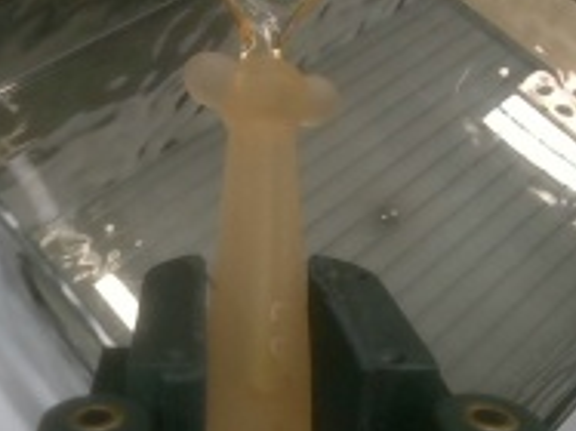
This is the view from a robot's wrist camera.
How far do you reckon the spoon seen at column 269, row 278 is from the spot at pixel column 167, row 177? Answer: 18.0 cm.
How far do you reckon the spot at pixel column 377, row 269 is from the spot at pixel column 170, row 235? Answer: 7.7 cm.
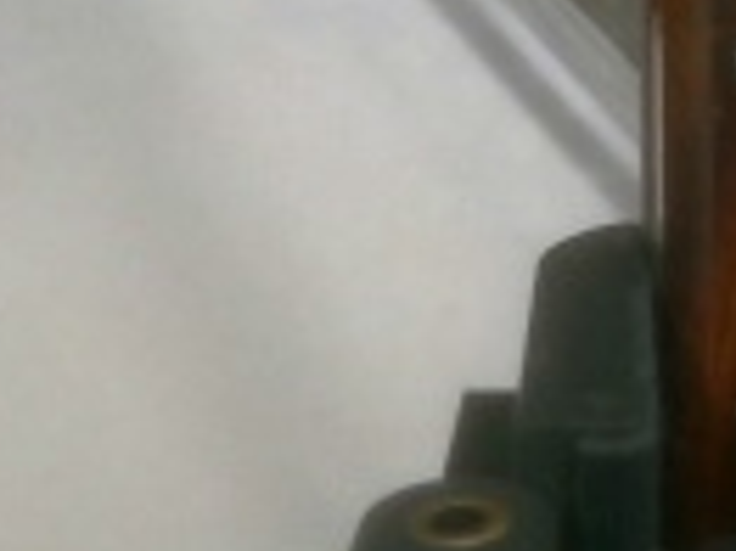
How far do you reckon the spot at pixel column 727, row 238 is from the spot at pixel column 278, row 53? Answer: 18.4 cm.
How far do you reckon the spot at pixel column 368, row 53 is from the spot at pixel column 716, row 154? Answer: 17.9 cm.
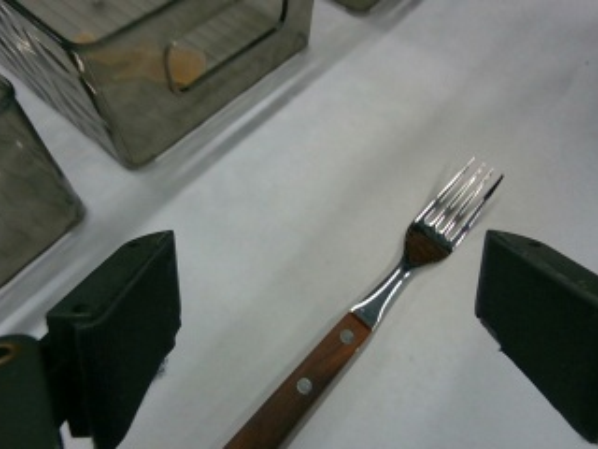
How far do you reckon the fork seen at column 341, row 345 is from the spot at pixel column 242, row 96? Answer: 15.8 cm.
How far do you reckon the spot at pixel column 217, row 204 is from the spot at pixel column 42, row 309? Answer: 9.1 cm.
